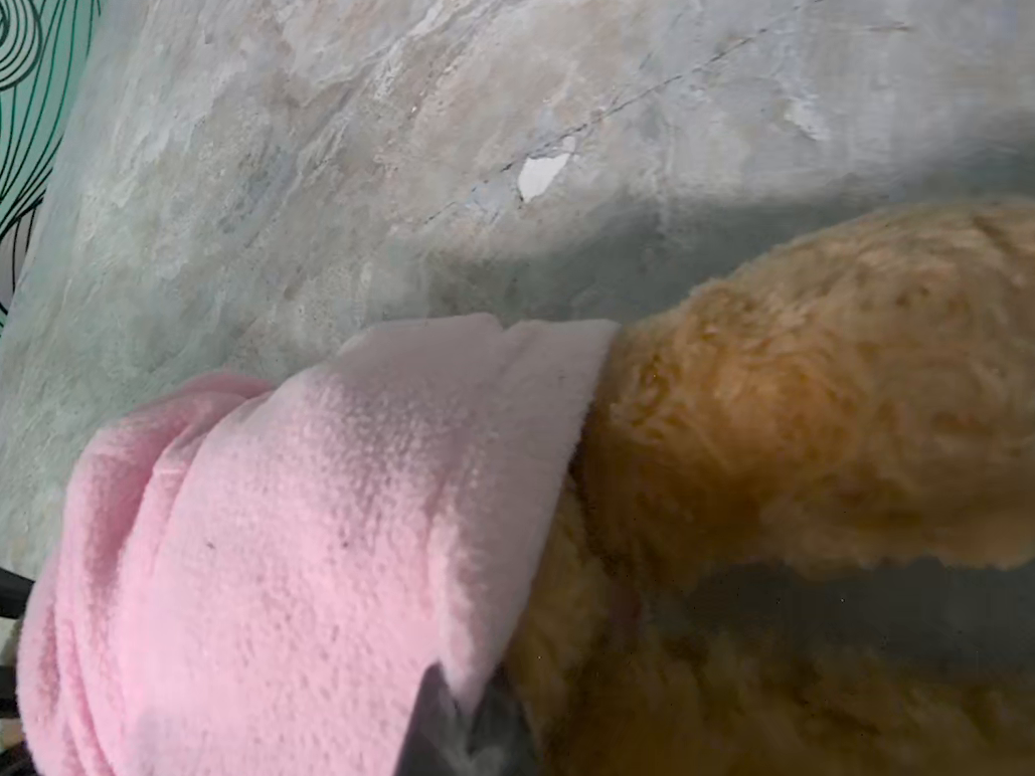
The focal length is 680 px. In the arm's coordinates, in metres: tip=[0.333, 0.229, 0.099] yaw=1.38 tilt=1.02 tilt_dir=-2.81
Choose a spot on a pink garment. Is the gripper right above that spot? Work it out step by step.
Pink garment: at (301, 546)
Spot straight below the gripper: (710, 652)
Gap right in the image ≈ -0.020 m
Gap up in the image ≈ 0.020 m
Image right, in the arm's axes = (cos(yaw), sin(yaw)) = (cos(1.38), sin(1.38)) = (0.190, 0.982)
Image up, in the arm's axes = (-sin(yaw), cos(yaw)) = (-0.982, 0.190)
Move = gap right × image right + gap up × image up = -0.020 × (0.190, 0.982) + 0.020 × (-0.982, 0.190) = (-0.023, -0.016) m
New position = tip + move = (0.333, 0.229) + (-0.023, -0.016) = (0.310, 0.213) m
Length of the move = √((-0.023)² + (-0.016)²) = 0.028 m
Lined up (within 0.02 m)? 0.028 ≥ 0.02, so no
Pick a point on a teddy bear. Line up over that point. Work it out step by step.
Teddy bear: at (911, 395)
Spot straight below the gripper: (710, 652)
Gap right in the image ≈ 0.058 m
Gap up in the image ≈ 0.038 m
Image right, in the arm's axes = (cos(yaw), sin(yaw)) = (cos(1.38), sin(1.38)) = (0.190, 0.982)
Image up, in the arm's axes = (-sin(yaw), cos(yaw)) = (-0.982, 0.190)
Move = gap right × image right + gap up × image up = 0.058 × (0.190, 0.982) + 0.038 × (-0.982, 0.190) = (-0.026, 0.064) m
New position = tip + move = (0.333, 0.229) + (-0.026, 0.064) = (0.307, 0.293) m
Length of the move = √((-0.026)² + 0.064²) = 0.069 m
Lined up to begin with (within 0.02 m)? 0.069 ≥ 0.02, so no
